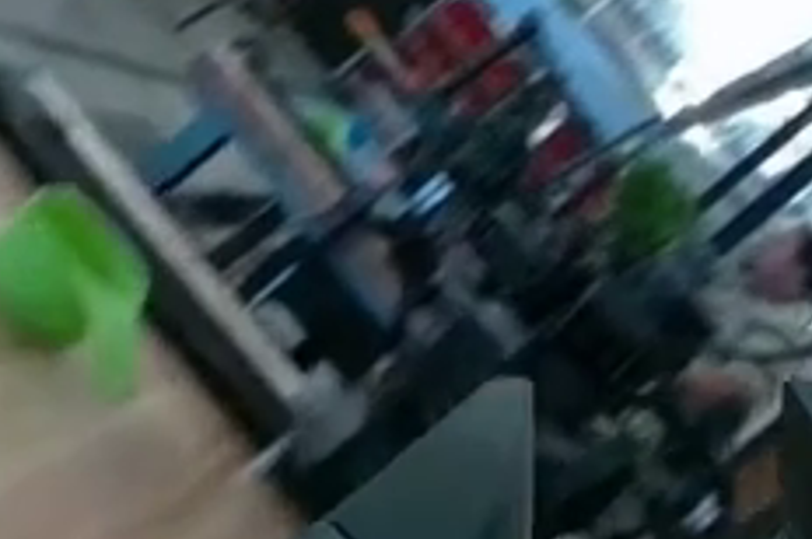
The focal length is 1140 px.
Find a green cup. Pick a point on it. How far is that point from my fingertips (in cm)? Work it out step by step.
Where the fingertips would meet: at (672, 435), depth ≈ 11.0 cm
Green cup: at (64, 274), depth ≈ 59.2 cm
Forward = object depth − fingertip depth = 59.2 − 11.0 = 48.2 cm
Right of the fingertips ≈ -27.3 cm
Down from the fingertips ≈ 0.1 cm
Total distance = √(forward² + right² + down²) = √(48.2² + (-27.3)² + 0.1²) = 55.4 cm
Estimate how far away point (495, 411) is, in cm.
9.7
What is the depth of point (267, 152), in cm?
181.8
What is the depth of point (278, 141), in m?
1.813
